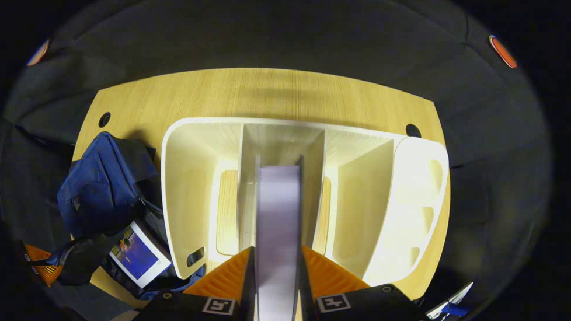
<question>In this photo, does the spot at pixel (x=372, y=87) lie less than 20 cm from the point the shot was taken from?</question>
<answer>No</answer>
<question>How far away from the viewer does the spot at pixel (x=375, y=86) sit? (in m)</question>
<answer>0.388 m</answer>
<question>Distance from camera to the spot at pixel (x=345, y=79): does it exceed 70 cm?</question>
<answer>No</answer>
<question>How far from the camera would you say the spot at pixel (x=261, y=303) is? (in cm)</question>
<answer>10.1 cm</answer>
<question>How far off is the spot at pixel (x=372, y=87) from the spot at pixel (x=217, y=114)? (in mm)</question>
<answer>360 mm</answer>
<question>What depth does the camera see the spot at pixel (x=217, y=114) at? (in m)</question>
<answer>0.341 m</answer>
